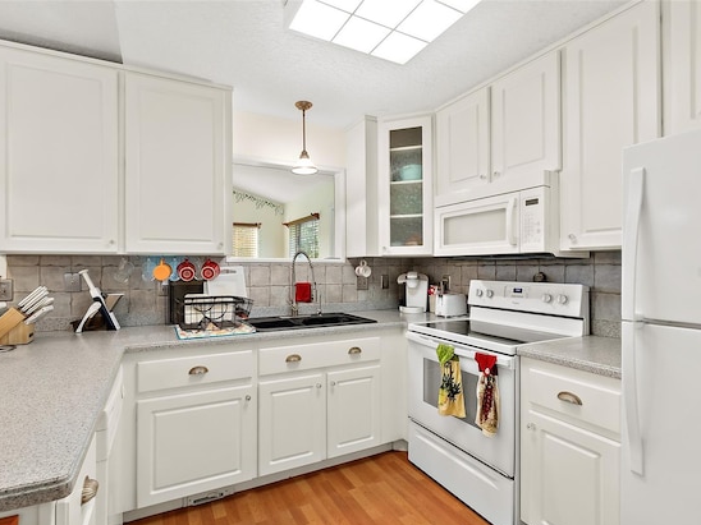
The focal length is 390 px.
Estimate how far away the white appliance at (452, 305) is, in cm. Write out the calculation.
Opposite edges: (434, 305), (467, 305)
Real span: about 22.6 cm
Span in the image = 467 - 434 = 33 px
Depth = focal length * real span / span in the image = 390 * 22.6 / 33 = 267.1 cm
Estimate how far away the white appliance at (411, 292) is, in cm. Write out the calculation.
Opposite edges: (412, 270), (412, 313)
Real span: about 32.3 cm
Span in the image = 313 - 270 = 43 px
Depth = focal length * real span / span in the image = 390 * 32.3 / 43 = 293.0 cm
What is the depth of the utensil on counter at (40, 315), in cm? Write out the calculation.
Opposite edges: (25, 324), (52, 305)
Real span: about 14.6 cm
Span in the image = sqrt((52 - 25)^2 + (324 - 305)^2) = 33 px
Depth = focal length * real span / span in the image = 390 * 14.6 / 33 = 172.5 cm
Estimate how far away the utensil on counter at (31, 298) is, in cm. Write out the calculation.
Opposite edges: (19, 309), (47, 287)
Real span: about 16.3 cm
Span in the image = sqrt((47 - 19)^2 + (309 - 287)^2) = 36 px
Depth = focal length * real span / span in the image = 390 * 16.3 / 36 = 176.6 cm
